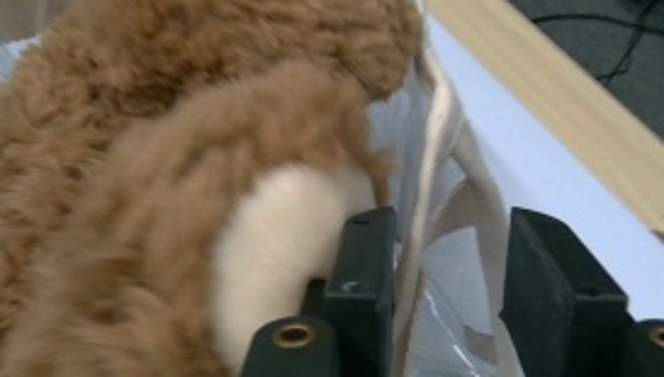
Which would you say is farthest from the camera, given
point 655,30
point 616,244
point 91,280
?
point 655,30

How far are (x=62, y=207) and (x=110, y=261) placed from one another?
2.5 cm

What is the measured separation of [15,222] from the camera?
5.84 inches

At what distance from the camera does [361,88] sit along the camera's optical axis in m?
0.123

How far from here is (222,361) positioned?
0.096m

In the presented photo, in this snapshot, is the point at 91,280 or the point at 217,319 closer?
the point at 217,319

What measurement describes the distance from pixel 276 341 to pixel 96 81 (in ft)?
0.392

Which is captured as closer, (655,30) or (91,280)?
(91,280)

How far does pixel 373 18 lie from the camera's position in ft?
0.413

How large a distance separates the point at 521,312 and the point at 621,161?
0.363 metres

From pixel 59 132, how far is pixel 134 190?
3.9 cm

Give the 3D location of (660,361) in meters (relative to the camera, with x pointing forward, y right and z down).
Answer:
(0.057, 0.039, 0.020)

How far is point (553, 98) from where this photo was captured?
0.425m

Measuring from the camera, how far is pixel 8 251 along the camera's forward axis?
14.9 cm

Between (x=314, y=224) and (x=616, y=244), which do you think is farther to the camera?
(x=616, y=244)

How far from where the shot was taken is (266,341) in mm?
66

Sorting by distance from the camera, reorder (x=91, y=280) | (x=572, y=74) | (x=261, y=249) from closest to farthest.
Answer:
(x=261, y=249) → (x=91, y=280) → (x=572, y=74)

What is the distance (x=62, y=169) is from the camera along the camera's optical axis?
151 millimetres

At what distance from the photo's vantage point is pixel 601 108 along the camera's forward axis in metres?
0.422

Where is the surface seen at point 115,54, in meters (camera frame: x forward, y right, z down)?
(0.158, -0.060, -0.037)

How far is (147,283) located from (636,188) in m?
0.369

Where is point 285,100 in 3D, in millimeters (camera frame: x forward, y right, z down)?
(106, -9, -17)

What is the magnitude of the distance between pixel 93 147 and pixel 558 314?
0.423 feet
